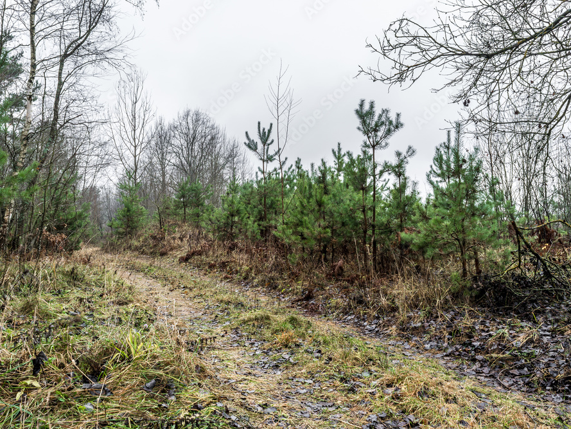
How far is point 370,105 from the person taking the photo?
6.53m

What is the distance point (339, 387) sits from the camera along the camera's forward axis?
331 centimetres

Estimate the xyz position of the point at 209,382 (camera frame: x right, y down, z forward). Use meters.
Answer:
(-0.74, 1.62, 3.00)

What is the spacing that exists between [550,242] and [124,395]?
7.87 m

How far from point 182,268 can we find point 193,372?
819cm

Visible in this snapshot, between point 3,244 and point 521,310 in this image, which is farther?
point 3,244

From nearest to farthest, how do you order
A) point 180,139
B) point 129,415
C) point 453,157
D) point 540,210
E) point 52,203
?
point 129,415 < point 453,157 < point 52,203 < point 540,210 < point 180,139

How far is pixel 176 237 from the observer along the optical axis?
46.2 feet

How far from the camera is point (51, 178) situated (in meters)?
6.39

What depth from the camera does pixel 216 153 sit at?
25524 mm

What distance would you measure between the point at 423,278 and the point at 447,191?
171cm

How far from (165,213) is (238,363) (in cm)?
1476

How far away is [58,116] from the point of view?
907cm

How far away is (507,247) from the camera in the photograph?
524 cm

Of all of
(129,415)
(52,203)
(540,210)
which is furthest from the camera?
(540,210)

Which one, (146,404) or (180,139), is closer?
(146,404)

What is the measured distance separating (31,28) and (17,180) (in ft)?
19.4

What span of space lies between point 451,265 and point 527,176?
458 cm

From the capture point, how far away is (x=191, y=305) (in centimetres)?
646

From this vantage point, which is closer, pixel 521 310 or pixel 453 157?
pixel 521 310

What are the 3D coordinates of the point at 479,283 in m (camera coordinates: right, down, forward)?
(3.15, 1.13, 5.19)

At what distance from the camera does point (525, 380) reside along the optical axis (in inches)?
141

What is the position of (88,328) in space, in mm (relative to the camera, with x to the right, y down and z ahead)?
(-2317, 1344, 3595)
